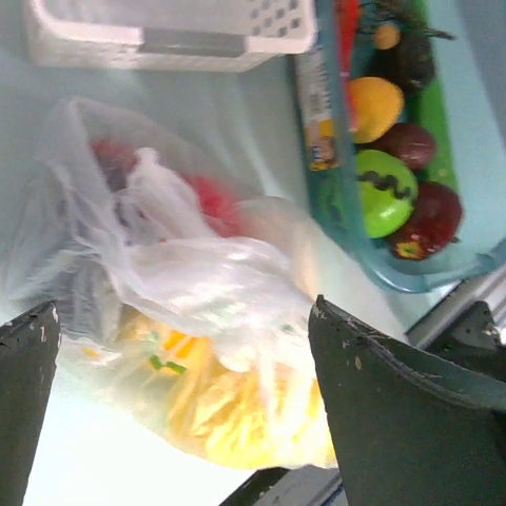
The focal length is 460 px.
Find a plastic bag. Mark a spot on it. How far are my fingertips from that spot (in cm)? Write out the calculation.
Where the fingertips would meet: pixel (182, 311), depth: about 14.9 cm
Plastic bag: pixel (186, 306), depth: about 21.3 cm
Ahead = object depth - fingertip depth = 21.3 - 14.9 = 6.4 cm
Right of the fingertips: about 0.1 cm
Down from the fingertips: about 0.6 cm
Distance = sqrt(ahead^2 + right^2 + down^2) = sqrt(6.4^2 + 0.1^2 + 0.6^2) = 6.4 cm
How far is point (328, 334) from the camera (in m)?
0.13
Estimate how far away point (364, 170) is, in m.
0.38
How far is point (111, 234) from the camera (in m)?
0.22
